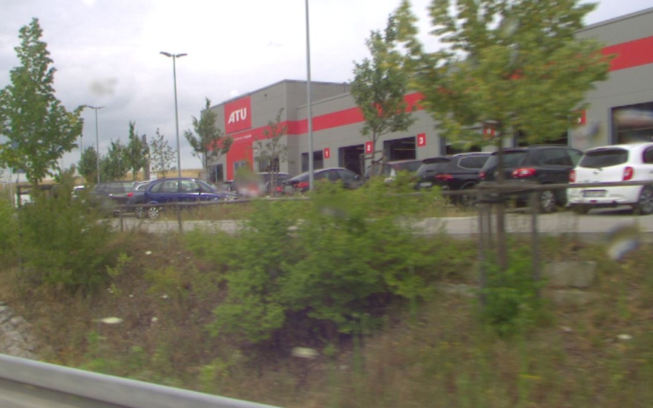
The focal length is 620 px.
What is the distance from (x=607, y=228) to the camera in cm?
1132

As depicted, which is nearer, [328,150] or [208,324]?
[208,324]

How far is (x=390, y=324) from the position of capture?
9035mm

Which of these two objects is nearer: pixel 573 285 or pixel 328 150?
pixel 573 285

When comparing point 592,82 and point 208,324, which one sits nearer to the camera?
point 592,82

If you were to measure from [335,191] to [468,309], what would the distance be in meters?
2.72

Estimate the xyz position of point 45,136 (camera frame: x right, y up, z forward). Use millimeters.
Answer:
(-6104, 1412, 12842)

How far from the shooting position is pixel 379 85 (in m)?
17.7

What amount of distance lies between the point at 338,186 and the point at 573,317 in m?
3.60

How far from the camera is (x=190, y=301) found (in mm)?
11333

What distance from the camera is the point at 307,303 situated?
8.85 metres

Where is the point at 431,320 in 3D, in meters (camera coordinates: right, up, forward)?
(1.44, -1.57, 8.85)

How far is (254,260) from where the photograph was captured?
935 centimetres

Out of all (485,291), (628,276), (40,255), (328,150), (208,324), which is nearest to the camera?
(485,291)

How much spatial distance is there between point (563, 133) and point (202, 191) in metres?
18.0

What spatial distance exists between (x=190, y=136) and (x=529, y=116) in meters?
22.8

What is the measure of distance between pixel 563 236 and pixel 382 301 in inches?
112

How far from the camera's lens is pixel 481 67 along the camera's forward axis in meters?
8.83

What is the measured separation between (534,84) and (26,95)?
10.1m

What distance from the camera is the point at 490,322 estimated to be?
8276 mm

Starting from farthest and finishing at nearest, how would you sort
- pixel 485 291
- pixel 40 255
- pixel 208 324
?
1. pixel 40 255
2. pixel 208 324
3. pixel 485 291

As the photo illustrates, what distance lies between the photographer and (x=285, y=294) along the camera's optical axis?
29.6 feet

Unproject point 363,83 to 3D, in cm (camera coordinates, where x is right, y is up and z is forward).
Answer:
(97, 323, 1756)
